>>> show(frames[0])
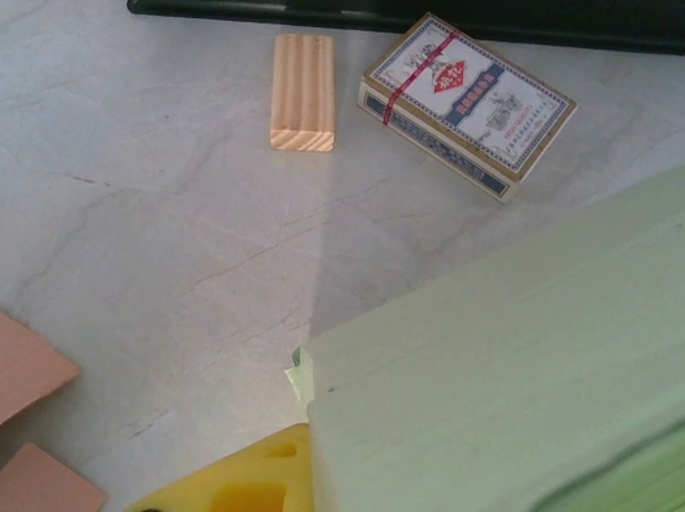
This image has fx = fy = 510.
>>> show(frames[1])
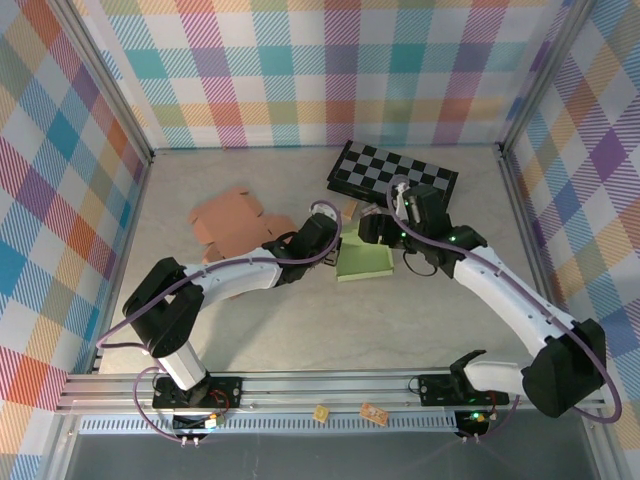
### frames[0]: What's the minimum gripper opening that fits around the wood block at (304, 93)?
2.9 cm.

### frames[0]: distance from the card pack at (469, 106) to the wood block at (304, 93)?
7.7 cm.

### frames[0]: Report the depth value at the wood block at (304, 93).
24.0 cm.

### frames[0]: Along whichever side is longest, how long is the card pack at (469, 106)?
8.7 cm.

